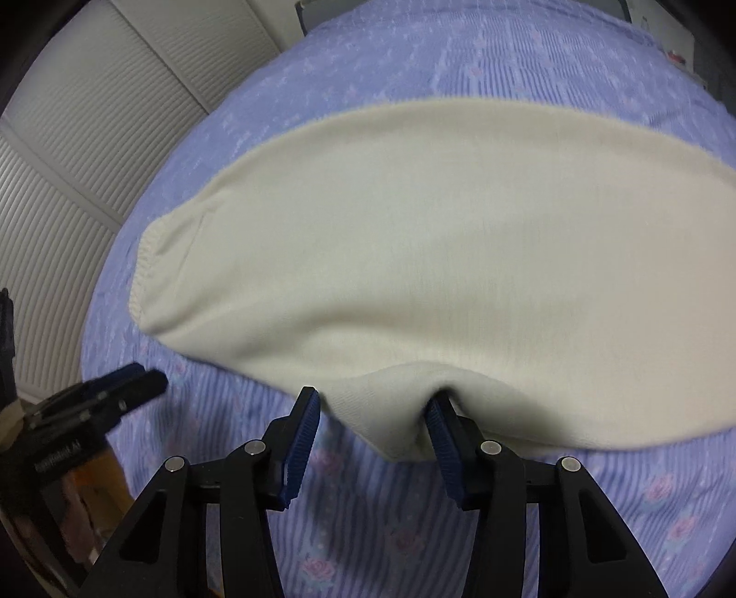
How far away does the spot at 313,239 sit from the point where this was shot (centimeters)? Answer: 18.1 centimeters.
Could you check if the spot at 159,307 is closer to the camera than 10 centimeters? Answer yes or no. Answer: No.
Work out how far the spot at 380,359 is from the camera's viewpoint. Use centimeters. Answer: 14.1 centimeters.
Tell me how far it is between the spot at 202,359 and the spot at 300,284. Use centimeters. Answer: 10.4 centimeters.
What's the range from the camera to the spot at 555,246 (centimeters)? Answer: 13.5 centimeters.
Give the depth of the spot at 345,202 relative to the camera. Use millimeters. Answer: 184 millimeters.
